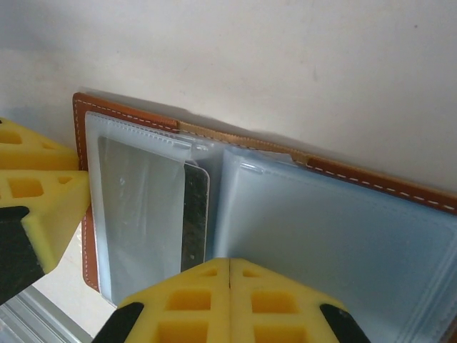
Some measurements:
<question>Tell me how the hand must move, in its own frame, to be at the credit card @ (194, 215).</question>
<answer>13 mm left, then 15 mm up, then 11 mm forward</answer>
